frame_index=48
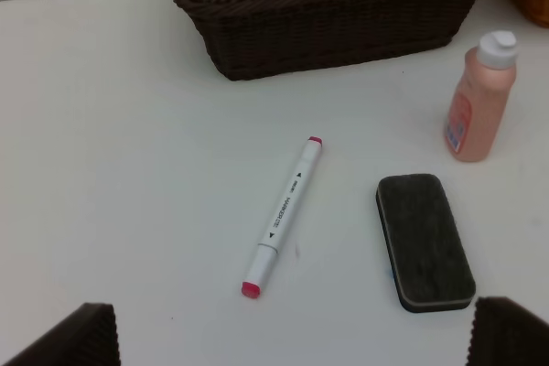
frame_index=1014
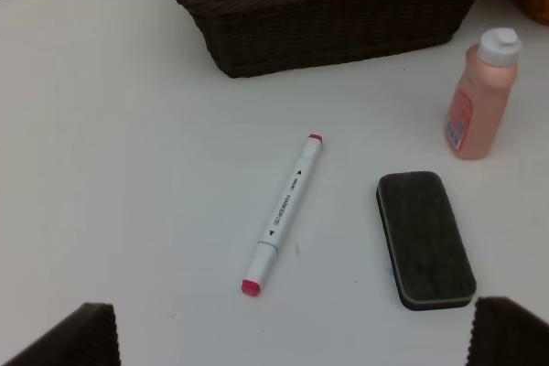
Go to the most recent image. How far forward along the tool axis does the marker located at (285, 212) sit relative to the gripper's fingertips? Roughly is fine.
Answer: 30 centimeters
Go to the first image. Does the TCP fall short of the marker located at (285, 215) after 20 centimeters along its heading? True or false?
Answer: True
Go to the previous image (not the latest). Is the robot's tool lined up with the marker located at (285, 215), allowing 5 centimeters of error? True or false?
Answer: False
